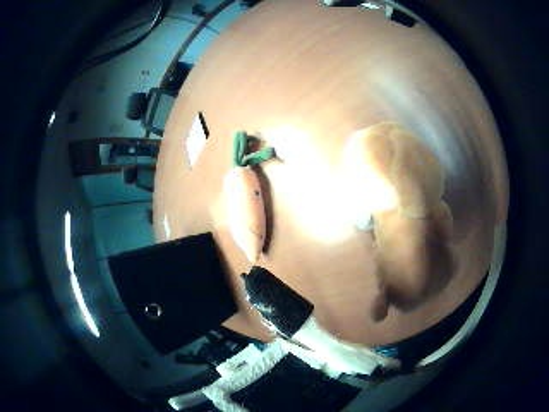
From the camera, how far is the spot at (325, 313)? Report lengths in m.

0.170m

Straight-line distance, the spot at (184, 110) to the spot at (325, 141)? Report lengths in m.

0.725m

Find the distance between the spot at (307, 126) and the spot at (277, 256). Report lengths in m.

0.218m

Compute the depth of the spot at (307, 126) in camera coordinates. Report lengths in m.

0.167m

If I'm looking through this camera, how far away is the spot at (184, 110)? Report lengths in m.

0.484m

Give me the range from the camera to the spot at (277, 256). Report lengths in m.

0.219m

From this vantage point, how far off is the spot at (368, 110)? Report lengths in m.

0.117m

